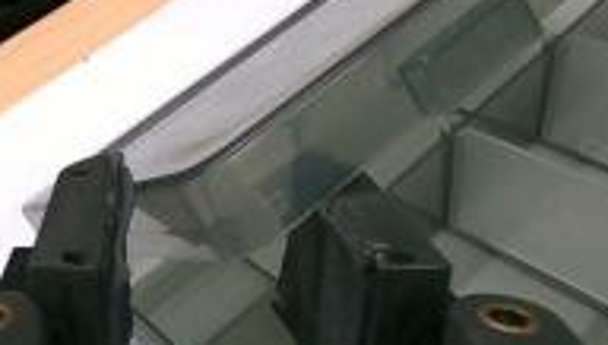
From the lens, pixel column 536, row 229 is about 200 millimetres away.
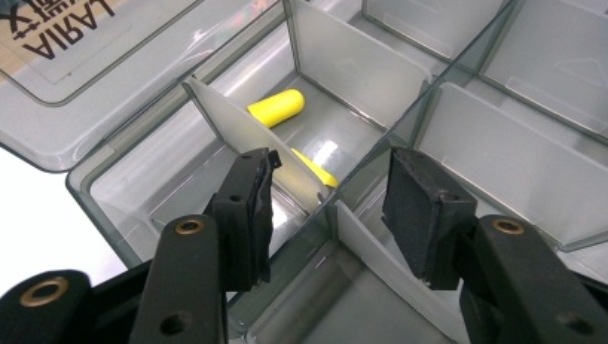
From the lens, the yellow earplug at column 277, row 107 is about 136 millimetres away.
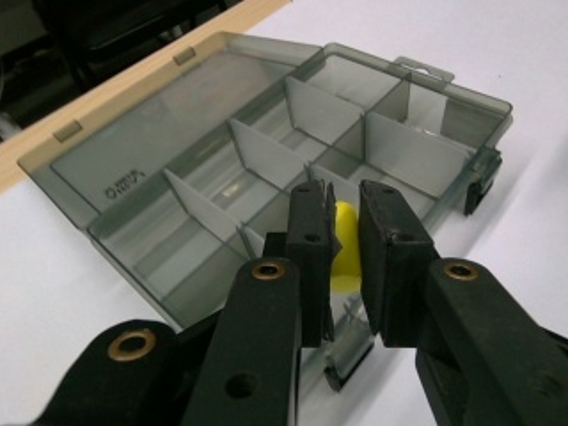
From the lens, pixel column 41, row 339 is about 212 millimetres away.
